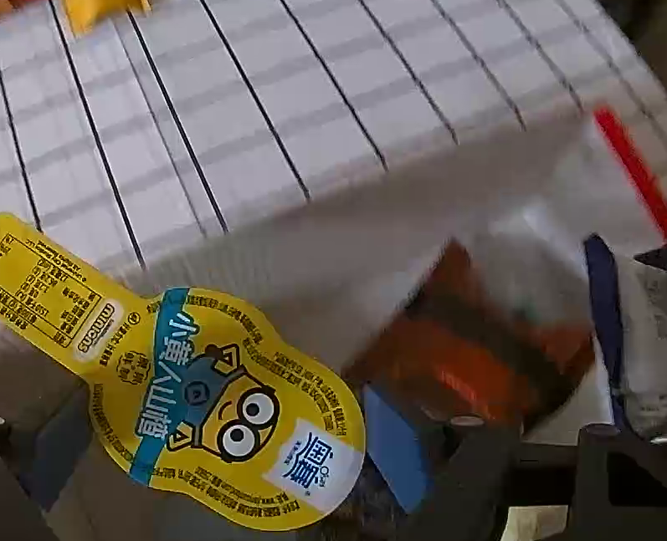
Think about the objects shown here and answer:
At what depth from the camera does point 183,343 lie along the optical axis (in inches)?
5.85

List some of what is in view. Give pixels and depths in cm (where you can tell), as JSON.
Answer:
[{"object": "checked tablecloth", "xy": [318, 35], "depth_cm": 37.1}, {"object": "yellow Minion snack pouch", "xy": [201, 378], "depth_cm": 14.7}, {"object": "open clear zip bag", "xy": [552, 219]}]

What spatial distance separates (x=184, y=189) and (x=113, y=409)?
8.06 inches

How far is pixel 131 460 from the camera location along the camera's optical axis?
13.9cm

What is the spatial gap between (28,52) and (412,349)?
0.980ft

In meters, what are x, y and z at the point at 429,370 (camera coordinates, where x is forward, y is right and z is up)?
(0.265, 0.042, -0.043)

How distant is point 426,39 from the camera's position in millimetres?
377

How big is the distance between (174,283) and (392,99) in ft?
0.655

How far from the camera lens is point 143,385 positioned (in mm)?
144

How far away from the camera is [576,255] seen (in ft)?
0.995

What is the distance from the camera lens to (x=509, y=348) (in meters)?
0.256

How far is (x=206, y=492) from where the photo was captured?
0.142 meters

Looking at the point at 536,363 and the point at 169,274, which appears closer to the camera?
the point at 169,274

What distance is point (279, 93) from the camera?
35.4cm

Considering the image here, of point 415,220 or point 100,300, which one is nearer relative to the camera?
point 100,300

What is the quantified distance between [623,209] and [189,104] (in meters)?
0.240

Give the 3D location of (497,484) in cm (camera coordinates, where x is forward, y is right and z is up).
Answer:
(8.5, 2.4, -3.0)

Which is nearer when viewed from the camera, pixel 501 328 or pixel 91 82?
pixel 501 328
